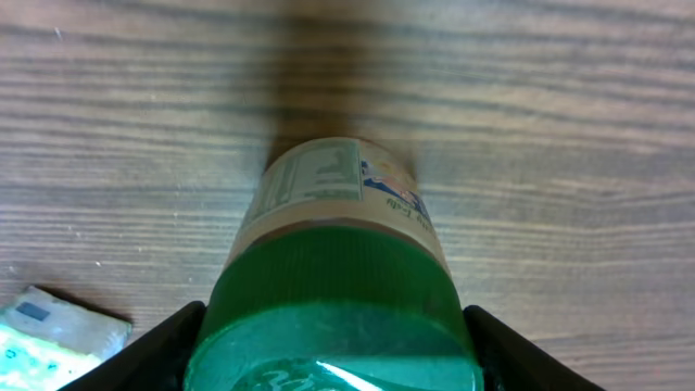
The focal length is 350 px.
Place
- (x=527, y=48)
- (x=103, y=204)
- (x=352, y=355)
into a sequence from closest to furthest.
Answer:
(x=352, y=355) < (x=527, y=48) < (x=103, y=204)

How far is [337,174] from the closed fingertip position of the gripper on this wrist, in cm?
4.1

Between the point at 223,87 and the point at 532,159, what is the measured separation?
0.122 metres

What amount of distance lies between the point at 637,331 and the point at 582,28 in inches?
6.71

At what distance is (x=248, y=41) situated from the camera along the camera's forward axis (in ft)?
0.386

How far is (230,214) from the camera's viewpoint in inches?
5.96

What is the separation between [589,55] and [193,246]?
0.174 metres

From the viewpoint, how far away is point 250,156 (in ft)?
0.454

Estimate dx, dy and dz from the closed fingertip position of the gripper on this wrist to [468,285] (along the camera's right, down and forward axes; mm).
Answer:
(61, 10, 78)

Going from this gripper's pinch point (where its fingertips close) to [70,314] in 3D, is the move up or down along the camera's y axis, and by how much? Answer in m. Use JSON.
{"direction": "down", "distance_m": 0.023}

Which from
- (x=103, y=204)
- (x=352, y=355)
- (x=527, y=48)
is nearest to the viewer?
(x=352, y=355)

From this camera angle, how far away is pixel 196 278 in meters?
0.169

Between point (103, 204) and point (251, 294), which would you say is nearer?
point (251, 294)

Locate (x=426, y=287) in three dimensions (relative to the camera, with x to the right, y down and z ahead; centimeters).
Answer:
(1.7, 2.0, 7.4)

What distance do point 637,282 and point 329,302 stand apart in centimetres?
18.5

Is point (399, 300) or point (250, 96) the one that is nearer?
point (399, 300)

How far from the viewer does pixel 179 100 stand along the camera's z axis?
12.7cm

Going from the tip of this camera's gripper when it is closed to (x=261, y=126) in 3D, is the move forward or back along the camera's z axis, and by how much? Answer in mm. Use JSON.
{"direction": "forward", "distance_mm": 38}

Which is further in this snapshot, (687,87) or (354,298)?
(687,87)

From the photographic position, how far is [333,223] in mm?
82

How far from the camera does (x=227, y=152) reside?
0.137m

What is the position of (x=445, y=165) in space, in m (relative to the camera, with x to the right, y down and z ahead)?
(0.041, -0.011, 0.141)

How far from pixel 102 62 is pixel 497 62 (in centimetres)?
13.7

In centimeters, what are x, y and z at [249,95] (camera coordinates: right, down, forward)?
(-3.4, -3.6, 12.7)

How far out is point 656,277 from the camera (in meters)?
0.171

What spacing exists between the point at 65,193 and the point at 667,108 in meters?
0.240

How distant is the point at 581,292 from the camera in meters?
0.176
